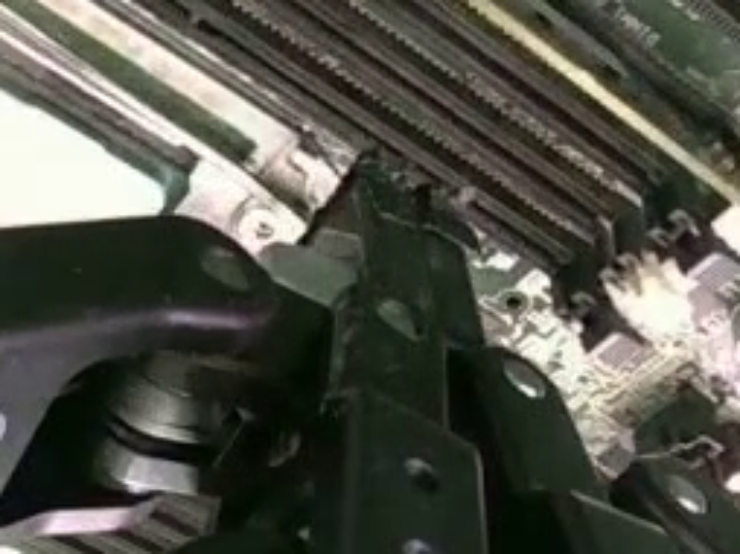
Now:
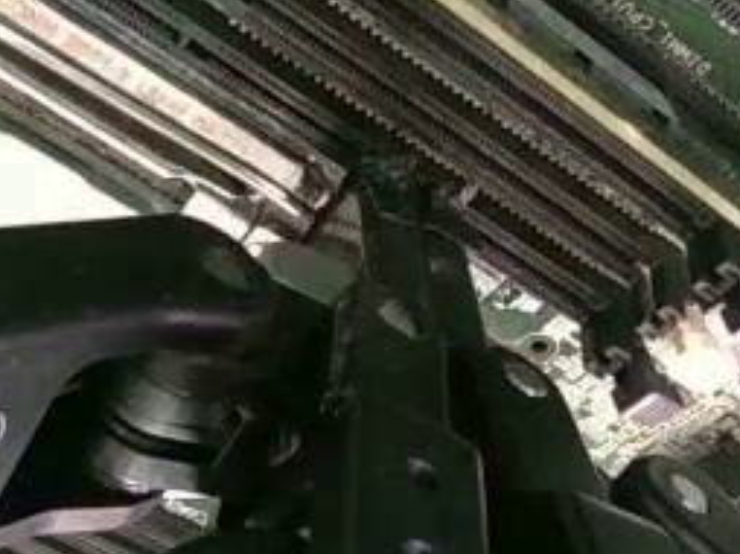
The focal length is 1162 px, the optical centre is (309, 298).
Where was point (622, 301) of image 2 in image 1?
[586, 254]
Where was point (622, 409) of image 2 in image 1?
[589, 352]
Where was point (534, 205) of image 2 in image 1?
[507, 166]
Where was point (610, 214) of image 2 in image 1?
[574, 173]
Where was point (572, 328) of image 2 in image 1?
[543, 283]
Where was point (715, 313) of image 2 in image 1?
[670, 260]
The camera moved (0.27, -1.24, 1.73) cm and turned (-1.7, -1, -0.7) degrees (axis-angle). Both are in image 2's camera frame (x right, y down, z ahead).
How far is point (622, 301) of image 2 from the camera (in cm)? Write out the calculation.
In image 1: (586, 254)
Lens distortion: small
Without the rotation = (586, 254) rotated by (1.7, 1, 0.7) degrees = (609, 223)
Parallax in y = 223 - 301 = -78 px
Pixels from centre = 223 - 298 = -75 px
Depth = (focal length * move down - pixels from centre * move ahead) / parallax = (1162 * (-1.24) - (-75) * 1.73) / (-78) = (-1440.88 - (-129.75)) / (-78) = -1311.13 / (-78) = 16.8 cm
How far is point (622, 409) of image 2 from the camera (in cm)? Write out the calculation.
In image 1: (589, 352)
Lens distortion: small
Without the rotation = (589, 352) rotated by (1.7, 1, 0.7) degrees = (610, 321)
Parallax in y = 321 - 409 = -88 px
Pixels from centre = 321 - 298 = 23 px
Depth = (focal length * move down - pixels from centre * move ahead) / parallax = (1162 * (-1.24) - 23 * 1.73) / (-88) = (-1440.88 - 39.79) / (-88) = -1480.67 / (-88) = 16.8 cm
